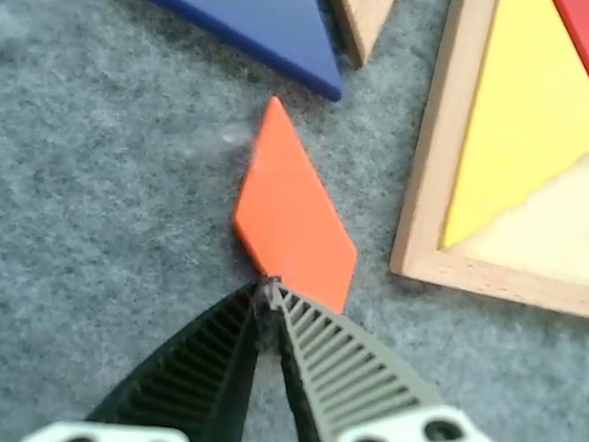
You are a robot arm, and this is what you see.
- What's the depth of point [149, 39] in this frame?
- 11.8 centimetres.
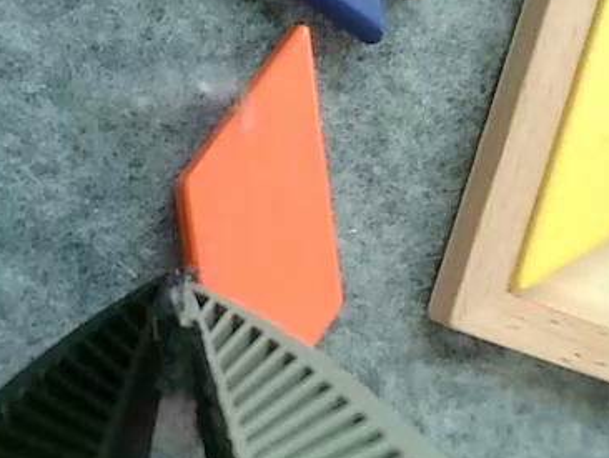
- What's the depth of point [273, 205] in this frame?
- 12.2 centimetres.
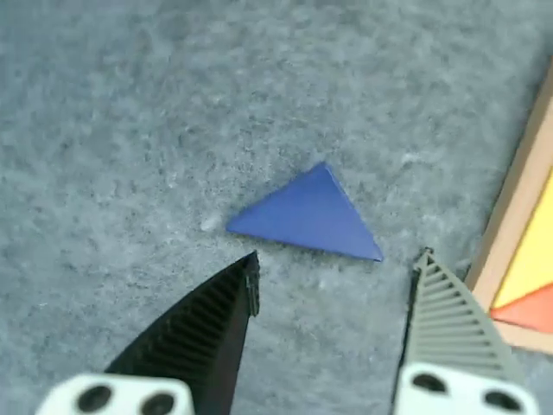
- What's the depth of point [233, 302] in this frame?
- 10.5 centimetres.
